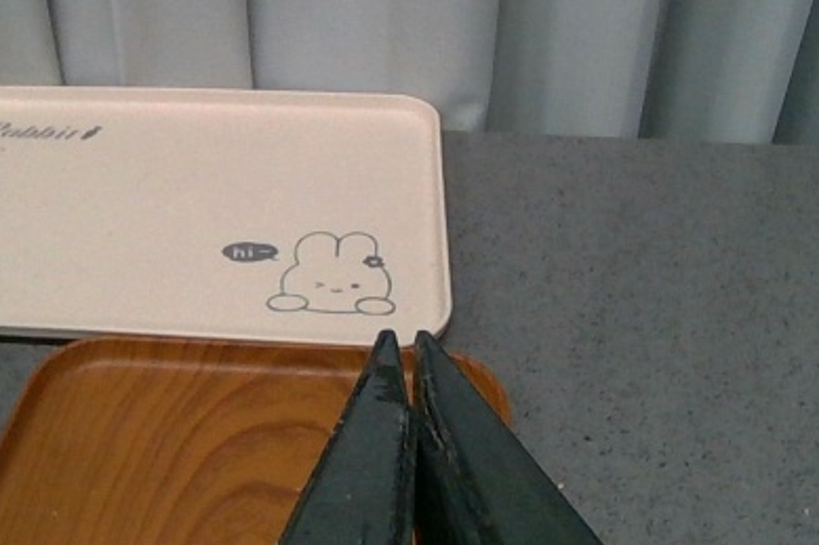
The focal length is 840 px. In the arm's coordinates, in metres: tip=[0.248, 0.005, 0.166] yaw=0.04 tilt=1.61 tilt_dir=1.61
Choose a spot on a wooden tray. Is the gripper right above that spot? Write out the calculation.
Wooden tray: pixel (146, 489)
Where the gripper would land: below the image
Offset right in the image ≈ -0.088 m
Offset up in the image ≈ 0.169 m
Image right, in the arm's axes = (cos(yaw), sin(yaw)) = (cos(0.04), sin(0.04)) = (0.999, 0.040)
Image up, in the arm's axes = (-sin(yaw), cos(yaw)) = (-0.040, 0.999)
Move = offset right × image right + offset up × image up = -0.088 × (0.999, 0.040) + 0.169 × (-0.040, 0.999) = (-0.095, 0.165) m
Target = tip + move = (0.248, 0.005) + (-0.095, 0.165) = (0.153, 0.170) m
Length of the move = √((-0.095)² + 0.165²) = 0.190 m
Lined up (within 0.02 m)? 0.190 ≥ 0.02, so no
